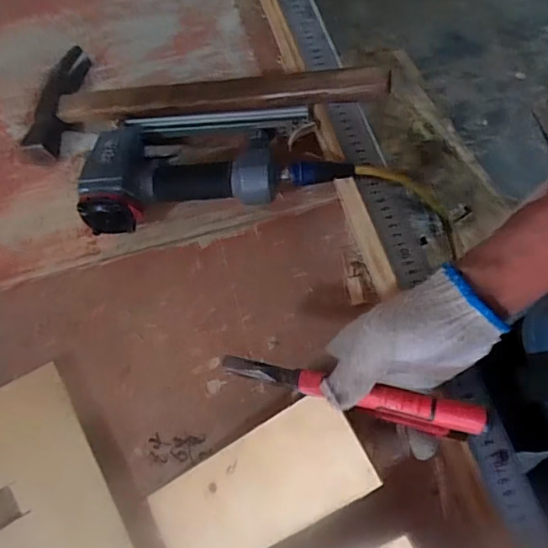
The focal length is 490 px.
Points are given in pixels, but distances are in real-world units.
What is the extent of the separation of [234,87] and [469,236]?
0.938 m

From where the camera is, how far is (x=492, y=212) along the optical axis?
4.316 ft

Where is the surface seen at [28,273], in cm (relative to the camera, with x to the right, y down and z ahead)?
(-25.8, 0.0, 51.3)

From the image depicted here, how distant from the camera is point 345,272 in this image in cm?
51.2

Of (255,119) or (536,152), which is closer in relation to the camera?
(255,119)

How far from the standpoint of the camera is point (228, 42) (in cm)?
62.2

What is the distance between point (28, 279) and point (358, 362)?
1.207 ft

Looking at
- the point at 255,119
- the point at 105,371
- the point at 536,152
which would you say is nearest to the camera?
the point at 105,371

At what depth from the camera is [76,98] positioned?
530 mm

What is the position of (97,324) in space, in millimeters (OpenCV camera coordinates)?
(-178, 50, 490)

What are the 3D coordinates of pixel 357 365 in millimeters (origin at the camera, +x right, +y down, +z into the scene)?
(55, 60, 323)

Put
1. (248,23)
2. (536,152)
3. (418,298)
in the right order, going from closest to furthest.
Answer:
1. (418,298)
2. (248,23)
3. (536,152)

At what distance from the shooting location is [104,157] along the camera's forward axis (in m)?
0.490

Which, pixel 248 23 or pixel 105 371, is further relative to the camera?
pixel 248 23

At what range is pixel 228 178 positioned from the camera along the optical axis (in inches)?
19.20

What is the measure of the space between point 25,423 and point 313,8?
546 millimetres

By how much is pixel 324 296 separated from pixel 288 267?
49 mm

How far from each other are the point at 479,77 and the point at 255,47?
1.226 m

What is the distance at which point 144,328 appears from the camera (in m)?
0.487

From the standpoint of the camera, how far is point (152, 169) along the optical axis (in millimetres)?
501

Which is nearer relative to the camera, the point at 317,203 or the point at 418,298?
the point at 418,298

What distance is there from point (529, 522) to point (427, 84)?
142.4 centimetres

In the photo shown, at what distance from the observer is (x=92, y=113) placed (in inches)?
21.14
